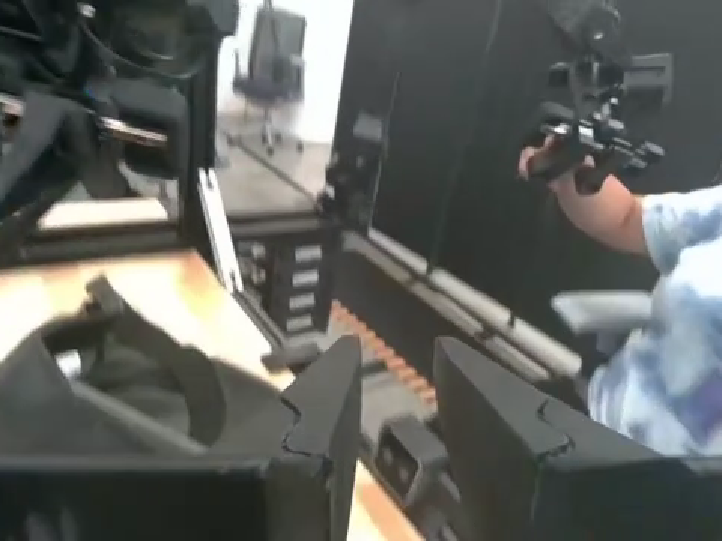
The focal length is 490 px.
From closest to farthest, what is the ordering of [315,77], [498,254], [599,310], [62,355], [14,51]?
[14,51]
[62,355]
[599,310]
[498,254]
[315,77]

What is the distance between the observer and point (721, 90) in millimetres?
1447

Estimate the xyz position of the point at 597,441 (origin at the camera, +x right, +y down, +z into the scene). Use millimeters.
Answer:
(30, 22, 61)

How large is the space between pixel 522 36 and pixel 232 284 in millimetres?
1824

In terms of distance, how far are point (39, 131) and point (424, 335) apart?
1.99 metres

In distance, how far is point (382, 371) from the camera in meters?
1.88

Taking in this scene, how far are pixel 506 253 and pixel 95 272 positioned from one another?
1962mm

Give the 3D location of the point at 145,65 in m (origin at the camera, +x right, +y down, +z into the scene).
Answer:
(-0.124, -0.118, 0.278)

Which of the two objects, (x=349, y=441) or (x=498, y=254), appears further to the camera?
(x=498, y=254)

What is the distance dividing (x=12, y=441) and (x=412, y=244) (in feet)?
8.35

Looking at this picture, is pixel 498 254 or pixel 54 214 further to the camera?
pixel 498 254

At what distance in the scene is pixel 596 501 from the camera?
48 millimetres

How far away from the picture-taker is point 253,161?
362.8 centimetres

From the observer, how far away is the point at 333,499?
0.206 feet

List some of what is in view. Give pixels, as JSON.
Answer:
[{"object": "person", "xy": [715, 301]}]

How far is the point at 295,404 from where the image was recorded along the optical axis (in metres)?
0.07

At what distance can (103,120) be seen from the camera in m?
0.27

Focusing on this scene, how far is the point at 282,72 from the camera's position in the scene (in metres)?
3.62
